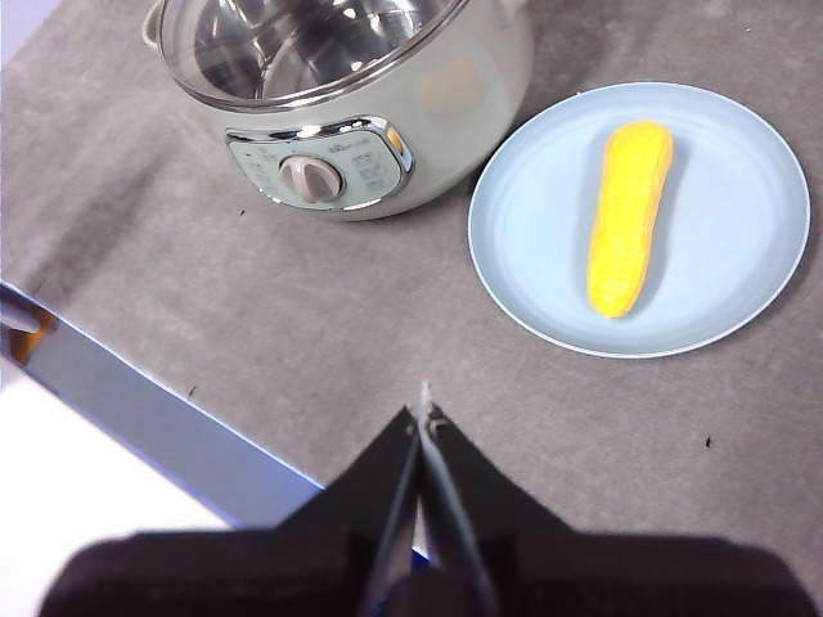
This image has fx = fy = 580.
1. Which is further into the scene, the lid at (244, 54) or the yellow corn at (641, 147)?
Probably the lid.
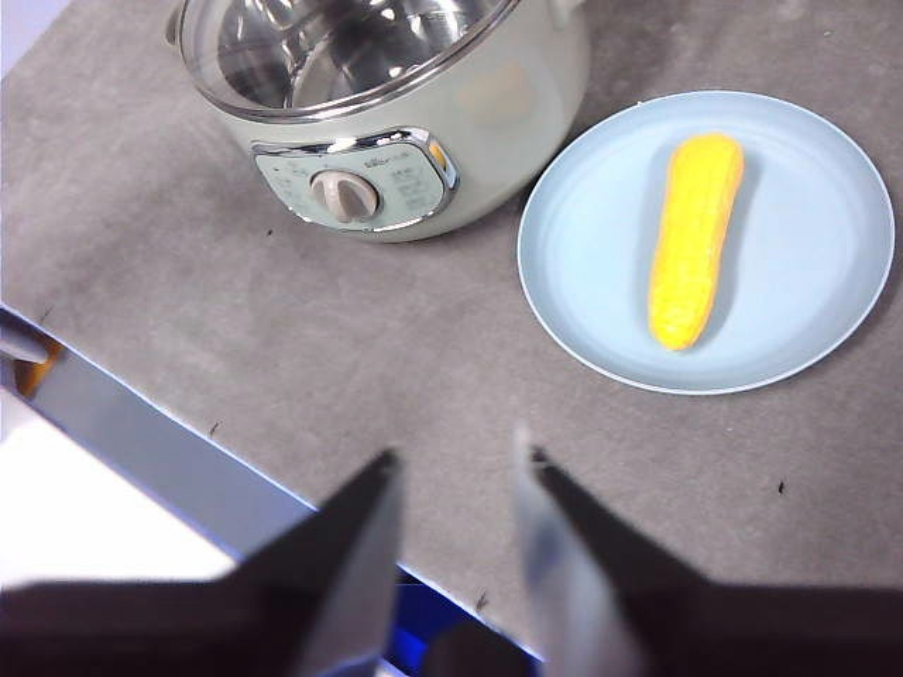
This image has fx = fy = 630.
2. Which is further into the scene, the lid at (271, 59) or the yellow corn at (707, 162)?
Probably the lid.
